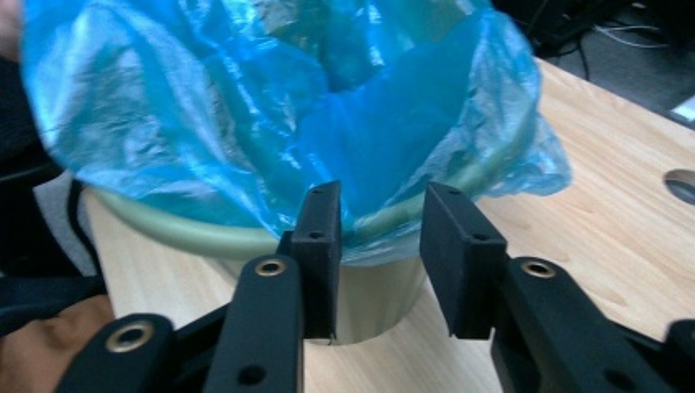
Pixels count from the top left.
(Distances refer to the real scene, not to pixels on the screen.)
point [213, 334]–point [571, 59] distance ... 189.2 cm.
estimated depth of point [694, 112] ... 124.4 cm.
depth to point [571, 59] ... 154.4 cm.
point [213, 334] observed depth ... 6.5 cm.
